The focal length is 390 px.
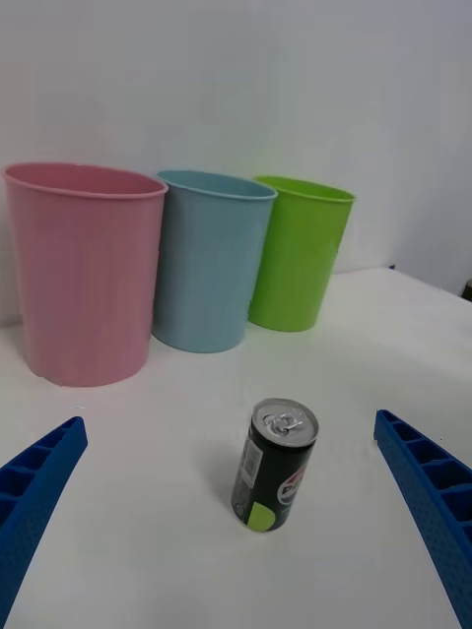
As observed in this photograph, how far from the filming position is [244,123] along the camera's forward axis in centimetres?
59.7

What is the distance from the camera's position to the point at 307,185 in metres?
0.682

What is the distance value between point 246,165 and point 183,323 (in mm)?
293

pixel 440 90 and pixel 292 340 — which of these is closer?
pixel 292 340

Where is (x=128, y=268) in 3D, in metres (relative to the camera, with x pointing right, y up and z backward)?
(-0.112, 0.048, -0.405)

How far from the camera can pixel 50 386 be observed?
0.441 m

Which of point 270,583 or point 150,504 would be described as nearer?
point 270,583

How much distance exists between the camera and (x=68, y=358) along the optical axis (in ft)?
1.400

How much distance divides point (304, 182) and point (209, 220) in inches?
11.62

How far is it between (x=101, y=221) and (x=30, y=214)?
0.218ft

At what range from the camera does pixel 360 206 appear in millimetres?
867

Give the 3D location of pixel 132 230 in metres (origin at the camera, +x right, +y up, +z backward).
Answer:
(-0.103, 0.084, -0.387)

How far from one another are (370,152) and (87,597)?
0.848 metres

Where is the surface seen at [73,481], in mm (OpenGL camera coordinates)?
(-143, -148, -338)

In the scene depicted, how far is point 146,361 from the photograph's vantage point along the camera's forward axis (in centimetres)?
51.0

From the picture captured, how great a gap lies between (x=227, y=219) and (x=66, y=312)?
209 millimetres

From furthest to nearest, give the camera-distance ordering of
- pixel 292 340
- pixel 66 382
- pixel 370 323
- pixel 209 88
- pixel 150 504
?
pixel 370 323, pixel 292 340, pixel 209 88, pixel 66 382, pixel 150 504

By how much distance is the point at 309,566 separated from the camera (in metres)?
0.301

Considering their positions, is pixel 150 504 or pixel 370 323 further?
pixel 370 323

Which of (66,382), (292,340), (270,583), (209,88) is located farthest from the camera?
(292,340)

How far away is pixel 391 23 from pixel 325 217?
1.338 ft

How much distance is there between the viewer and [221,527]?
32.0 centimetres

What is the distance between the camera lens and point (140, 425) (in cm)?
41.0
